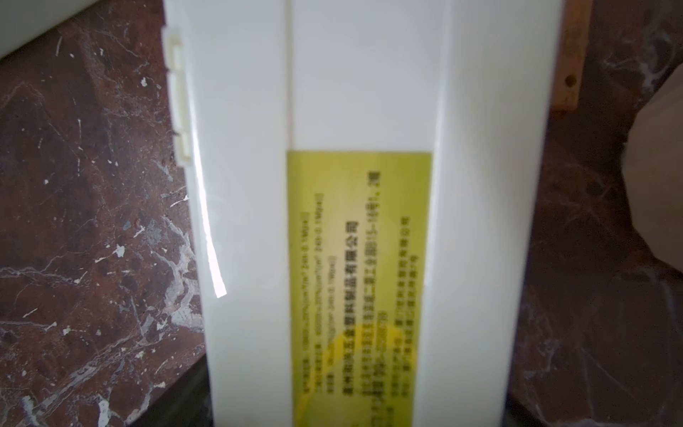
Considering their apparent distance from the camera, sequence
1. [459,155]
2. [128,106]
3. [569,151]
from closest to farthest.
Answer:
1. [459,155]
2. [569,151]
3. [128,106]

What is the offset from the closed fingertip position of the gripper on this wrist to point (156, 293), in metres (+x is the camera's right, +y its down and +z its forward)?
(-0.144, 0.009, 0.099)

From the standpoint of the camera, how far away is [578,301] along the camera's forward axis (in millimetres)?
172

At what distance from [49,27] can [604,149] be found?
0.424 meters

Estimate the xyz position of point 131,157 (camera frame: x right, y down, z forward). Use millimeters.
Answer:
(-162, -43, 192)

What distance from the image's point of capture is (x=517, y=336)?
0.176 m

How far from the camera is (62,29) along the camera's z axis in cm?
19.2

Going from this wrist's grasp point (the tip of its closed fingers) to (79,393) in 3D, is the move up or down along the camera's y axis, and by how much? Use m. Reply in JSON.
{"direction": "down", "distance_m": 0.091}

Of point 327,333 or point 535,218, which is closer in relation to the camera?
point 327,333

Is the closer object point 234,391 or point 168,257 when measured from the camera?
point 234,391

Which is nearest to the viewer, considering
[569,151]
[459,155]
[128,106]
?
[459,155]

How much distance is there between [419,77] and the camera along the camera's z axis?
44 millimetres

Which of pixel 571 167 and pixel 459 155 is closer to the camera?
pixel 459 155

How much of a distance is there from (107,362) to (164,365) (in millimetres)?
50

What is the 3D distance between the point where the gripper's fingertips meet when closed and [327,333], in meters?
0.050

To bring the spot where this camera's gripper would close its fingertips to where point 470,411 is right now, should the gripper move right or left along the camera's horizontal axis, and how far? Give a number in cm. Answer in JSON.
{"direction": "right", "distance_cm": 3.1}

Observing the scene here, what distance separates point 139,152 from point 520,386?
1.106 feet

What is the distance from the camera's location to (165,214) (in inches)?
7.53

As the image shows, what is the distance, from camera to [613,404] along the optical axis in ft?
0.568

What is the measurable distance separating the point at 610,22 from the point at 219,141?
0.265m

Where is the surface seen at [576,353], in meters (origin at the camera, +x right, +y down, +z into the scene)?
(0.176, 0.094, 0.174)

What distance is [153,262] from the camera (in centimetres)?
19.4

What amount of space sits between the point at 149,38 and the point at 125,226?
0.140m

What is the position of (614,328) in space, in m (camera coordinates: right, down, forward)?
(0.201, 0.076, 0.171)

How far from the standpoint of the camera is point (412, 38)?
44mm

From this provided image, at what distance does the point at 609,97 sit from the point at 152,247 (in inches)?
13.88

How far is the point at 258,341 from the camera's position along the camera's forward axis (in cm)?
5.4
